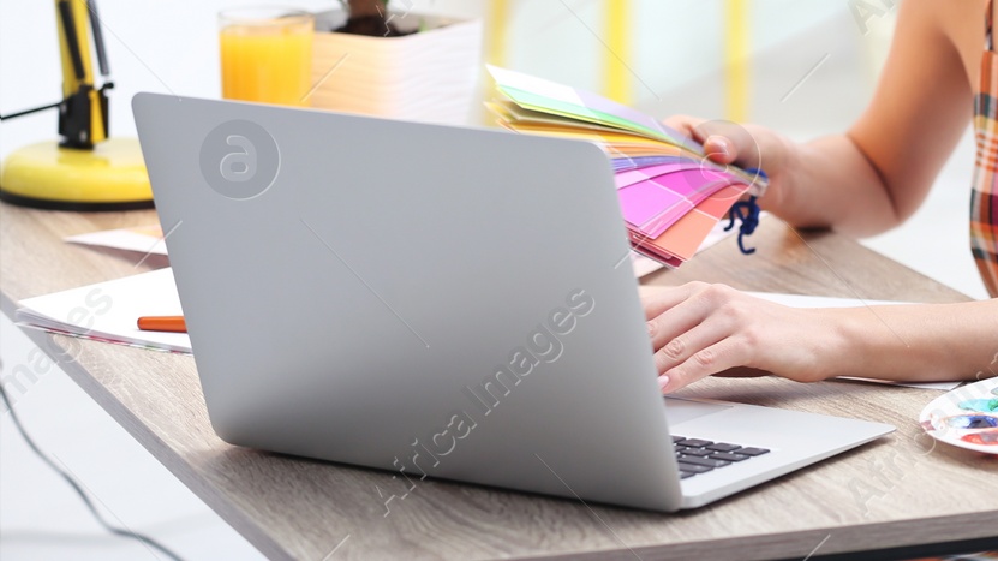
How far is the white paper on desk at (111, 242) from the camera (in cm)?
339.1
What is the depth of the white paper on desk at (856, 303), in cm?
324.2
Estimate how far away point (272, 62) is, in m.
3.530
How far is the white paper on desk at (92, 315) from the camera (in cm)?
321.7
